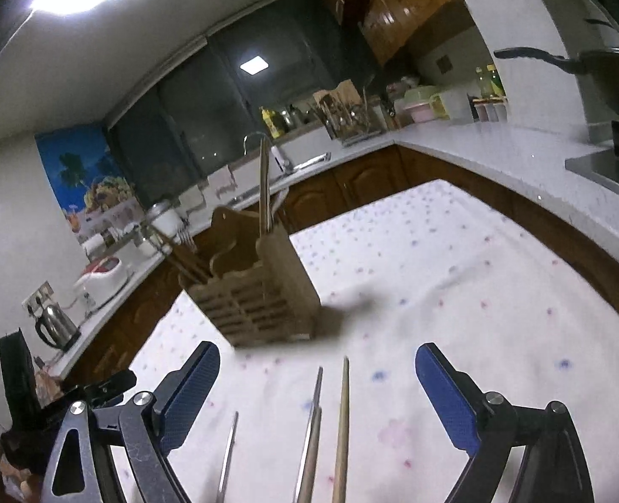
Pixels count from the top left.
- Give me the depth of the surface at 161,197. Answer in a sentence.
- The camera is 85.2 inches from the surface at 161,197.
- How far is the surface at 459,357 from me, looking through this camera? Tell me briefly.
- 7.5 inches from the camera.
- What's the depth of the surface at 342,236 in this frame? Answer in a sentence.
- That's 21.0 inches.
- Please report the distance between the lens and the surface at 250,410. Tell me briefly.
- Depth: 9.6 inches.
